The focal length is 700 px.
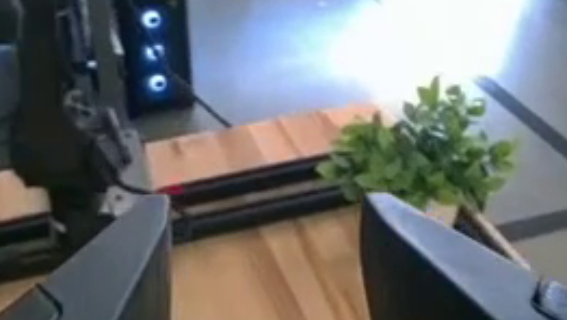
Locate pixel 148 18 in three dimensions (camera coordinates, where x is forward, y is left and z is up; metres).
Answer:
(2.239, 0.441, 0.462)

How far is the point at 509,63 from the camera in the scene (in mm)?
2818

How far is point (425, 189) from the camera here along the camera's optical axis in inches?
25.55

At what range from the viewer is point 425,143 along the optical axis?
2.145 ft

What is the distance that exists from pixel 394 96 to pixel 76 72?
2.094 meters

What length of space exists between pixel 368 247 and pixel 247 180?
681 millimetres

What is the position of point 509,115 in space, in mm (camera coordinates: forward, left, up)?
(2530, -780, 159)

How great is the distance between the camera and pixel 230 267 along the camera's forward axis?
70.1cm

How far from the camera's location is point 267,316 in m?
0.652

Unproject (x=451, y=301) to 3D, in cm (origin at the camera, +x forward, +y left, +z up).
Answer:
(8.0, -1.8, -1.5)

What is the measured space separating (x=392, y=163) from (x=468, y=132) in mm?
76

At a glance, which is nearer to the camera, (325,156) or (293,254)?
(293,254)

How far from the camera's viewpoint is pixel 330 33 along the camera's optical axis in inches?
119.22

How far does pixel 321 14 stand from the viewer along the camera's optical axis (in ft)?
10.471

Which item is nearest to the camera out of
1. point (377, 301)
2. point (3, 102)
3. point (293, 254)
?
point (377, 301)

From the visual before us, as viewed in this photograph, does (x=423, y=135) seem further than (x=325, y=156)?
No

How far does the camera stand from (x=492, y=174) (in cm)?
65.7

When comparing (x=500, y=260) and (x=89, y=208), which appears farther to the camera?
(x=89, y=208)

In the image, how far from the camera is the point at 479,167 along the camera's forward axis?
65.5 cm

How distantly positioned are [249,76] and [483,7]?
1.215m

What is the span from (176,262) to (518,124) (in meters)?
2.001

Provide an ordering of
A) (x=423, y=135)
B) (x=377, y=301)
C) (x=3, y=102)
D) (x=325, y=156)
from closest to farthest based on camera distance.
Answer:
(x=377, y=301) < (x=423, y=135) < (x=325, y=156) < (x=3, y=102)

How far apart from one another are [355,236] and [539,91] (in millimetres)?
2121
